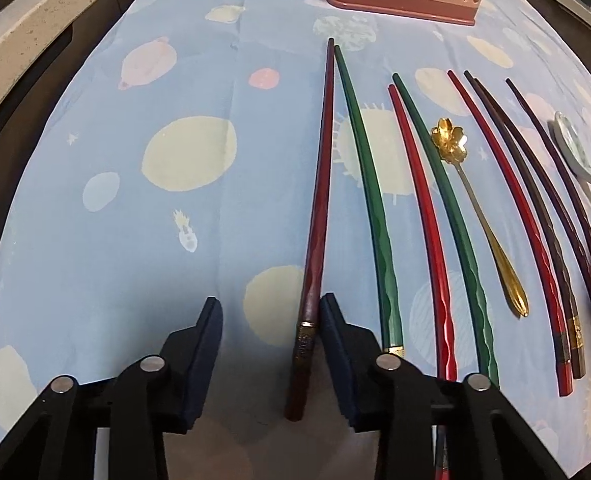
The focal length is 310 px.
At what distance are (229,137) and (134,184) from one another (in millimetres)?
56

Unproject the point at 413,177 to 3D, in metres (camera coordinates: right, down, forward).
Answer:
(0.063, -0.032, 0.156)

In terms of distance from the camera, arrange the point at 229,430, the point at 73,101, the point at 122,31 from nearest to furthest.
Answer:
the point at 229,430 → the point at 73,101 → the point at 122,31

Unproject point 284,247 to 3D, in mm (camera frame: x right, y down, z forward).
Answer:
(-5, 3, 136)

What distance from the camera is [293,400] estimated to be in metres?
0.112

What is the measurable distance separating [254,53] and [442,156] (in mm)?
140

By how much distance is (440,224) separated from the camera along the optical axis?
0.147 m

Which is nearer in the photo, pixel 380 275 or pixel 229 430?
pixel 229 430

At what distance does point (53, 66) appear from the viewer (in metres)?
0.183

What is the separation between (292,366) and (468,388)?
0.069 m

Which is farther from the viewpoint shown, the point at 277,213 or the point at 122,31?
the point at 122,31

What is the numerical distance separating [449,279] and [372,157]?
7.4cm

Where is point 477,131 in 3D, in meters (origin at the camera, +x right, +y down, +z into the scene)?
(0.125, -0.070, 0.177)

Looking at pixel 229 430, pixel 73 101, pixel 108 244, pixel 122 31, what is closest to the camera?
pixel 229 430

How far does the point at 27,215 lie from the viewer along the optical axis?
0.431 ft

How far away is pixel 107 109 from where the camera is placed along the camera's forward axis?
0.162 metres

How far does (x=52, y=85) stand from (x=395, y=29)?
0.309 m

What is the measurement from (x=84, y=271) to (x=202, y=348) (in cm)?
8.2

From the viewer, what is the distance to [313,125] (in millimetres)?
165

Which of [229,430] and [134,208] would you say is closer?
[229,430]

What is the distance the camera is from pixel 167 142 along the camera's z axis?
15.3cm

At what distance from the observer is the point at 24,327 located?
10.9 cm

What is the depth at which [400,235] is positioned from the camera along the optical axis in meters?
0.143
